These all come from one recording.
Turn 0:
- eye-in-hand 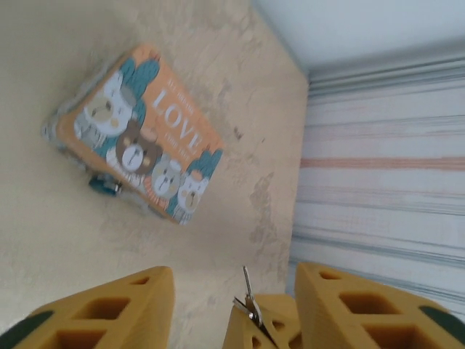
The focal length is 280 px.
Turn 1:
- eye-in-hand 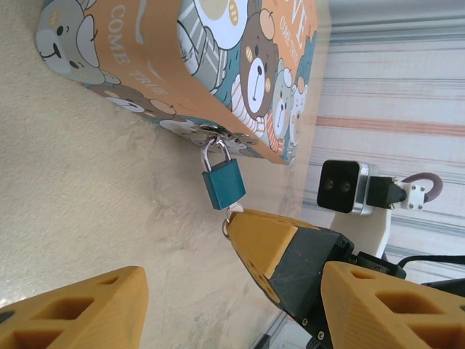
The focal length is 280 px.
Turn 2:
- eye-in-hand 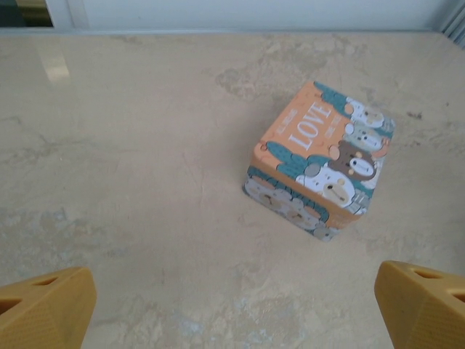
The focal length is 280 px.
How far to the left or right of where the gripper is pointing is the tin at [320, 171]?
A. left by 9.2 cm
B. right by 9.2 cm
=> B
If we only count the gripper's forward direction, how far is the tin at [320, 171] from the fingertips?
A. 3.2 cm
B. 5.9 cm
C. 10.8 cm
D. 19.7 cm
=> D
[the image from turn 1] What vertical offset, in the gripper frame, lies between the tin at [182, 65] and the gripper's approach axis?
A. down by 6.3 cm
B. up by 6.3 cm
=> B
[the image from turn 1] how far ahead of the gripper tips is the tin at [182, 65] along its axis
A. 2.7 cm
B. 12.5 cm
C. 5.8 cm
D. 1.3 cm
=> A
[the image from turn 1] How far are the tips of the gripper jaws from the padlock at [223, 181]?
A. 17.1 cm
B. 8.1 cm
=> B
